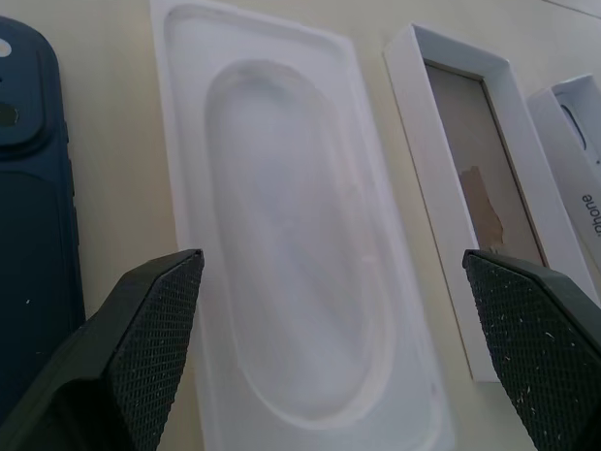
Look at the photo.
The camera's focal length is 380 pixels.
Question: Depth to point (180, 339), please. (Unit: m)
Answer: 0.083 metres

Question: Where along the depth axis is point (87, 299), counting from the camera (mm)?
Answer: 108 millimetres

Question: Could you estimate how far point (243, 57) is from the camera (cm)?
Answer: 15.3 centimetres

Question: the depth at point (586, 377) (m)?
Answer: 0.058 metres

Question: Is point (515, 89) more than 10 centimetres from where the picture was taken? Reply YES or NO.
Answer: YES

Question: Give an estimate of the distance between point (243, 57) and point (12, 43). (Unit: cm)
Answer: 7.6 centimetres

